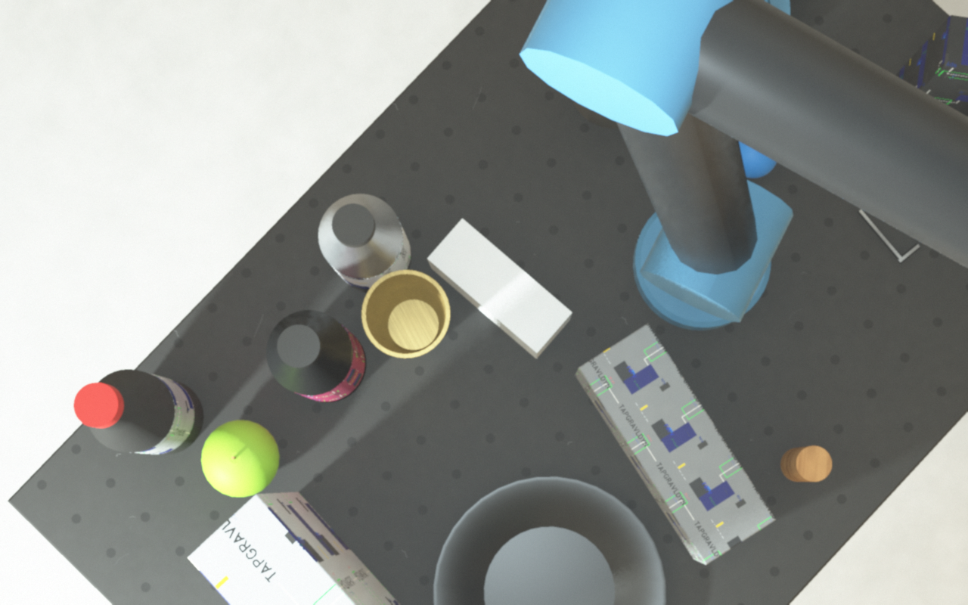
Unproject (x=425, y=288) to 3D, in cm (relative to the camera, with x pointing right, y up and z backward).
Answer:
(-4.5, 1.1, -133.0)

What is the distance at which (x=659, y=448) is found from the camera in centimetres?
127.9

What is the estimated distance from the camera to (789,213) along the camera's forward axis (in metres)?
1.25

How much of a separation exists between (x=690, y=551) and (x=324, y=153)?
37.33 inches

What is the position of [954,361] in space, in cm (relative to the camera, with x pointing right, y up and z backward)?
(37.4, -4.7, -137.5)

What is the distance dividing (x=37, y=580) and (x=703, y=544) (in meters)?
1.09

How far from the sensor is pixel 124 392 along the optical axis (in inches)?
46.82

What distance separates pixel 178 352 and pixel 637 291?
37.3 centimetres

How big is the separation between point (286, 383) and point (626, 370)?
25.2cm

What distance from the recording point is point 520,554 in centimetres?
136.2

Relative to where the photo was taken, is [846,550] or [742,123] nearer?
[742,123]

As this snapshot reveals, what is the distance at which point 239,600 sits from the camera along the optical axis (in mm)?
1149

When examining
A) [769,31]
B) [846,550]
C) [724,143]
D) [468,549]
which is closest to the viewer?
[769,31]

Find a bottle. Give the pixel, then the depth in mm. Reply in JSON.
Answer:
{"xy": [363, 240], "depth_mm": 1220}

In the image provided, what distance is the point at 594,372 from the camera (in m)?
1.29

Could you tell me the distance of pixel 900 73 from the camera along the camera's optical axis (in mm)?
1380

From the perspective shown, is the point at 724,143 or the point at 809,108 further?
the point at 724,143

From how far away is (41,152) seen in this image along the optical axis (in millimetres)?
2140

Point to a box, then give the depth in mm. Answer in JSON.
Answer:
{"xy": [674, 445], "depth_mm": 1279}
